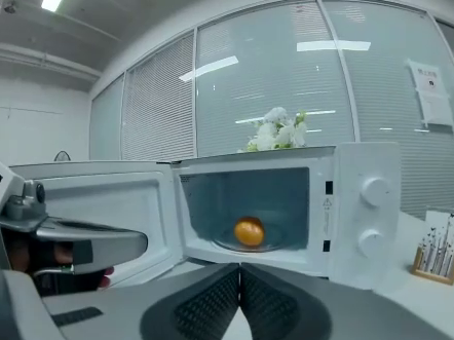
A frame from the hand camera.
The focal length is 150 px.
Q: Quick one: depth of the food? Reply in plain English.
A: Seen from the camera, the food lies at a depth of 0.325 m.
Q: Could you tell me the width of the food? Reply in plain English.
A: The food has a width of 0.067 m.
